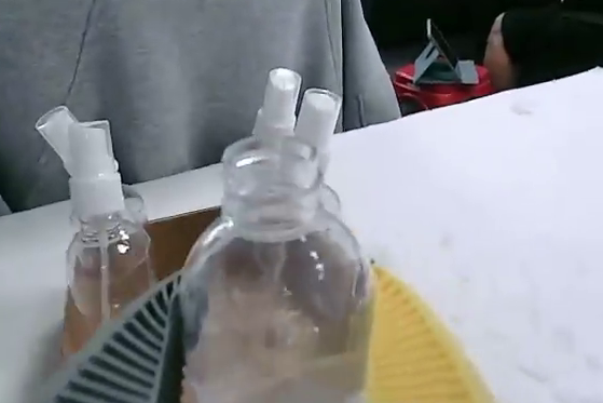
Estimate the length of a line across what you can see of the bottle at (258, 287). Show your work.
Real span ≈ 4.2 cm
Edge pixels: (180, 287), (372, 287)
Apparent span = 372 - 180 = 192 px
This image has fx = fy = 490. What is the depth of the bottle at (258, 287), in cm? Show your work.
Distance from the camera = focal length * real span / apparent span = 490 * 4.2 / 192 = 10.7 cm
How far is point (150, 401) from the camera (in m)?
0.083
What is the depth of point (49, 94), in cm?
42.5
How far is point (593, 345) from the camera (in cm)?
27.5
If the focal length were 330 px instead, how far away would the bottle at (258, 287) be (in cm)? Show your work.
Distance from the camera = focal length * real span / apparent span = 330 * 4.2 / 192 = 7.2 cm
